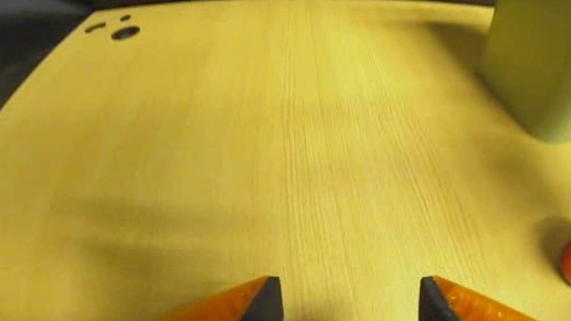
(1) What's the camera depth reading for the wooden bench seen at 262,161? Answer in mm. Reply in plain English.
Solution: The camera's distance to the wooden bench seen at 262,161 comes out to 319 millimeters.
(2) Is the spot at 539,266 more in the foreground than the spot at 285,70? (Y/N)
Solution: Y.
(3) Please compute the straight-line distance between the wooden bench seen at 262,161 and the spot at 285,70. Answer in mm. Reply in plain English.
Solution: A straight line from the wooden bench seen at 262,161 to the spot at 285,70 would be 163 millimeters long.
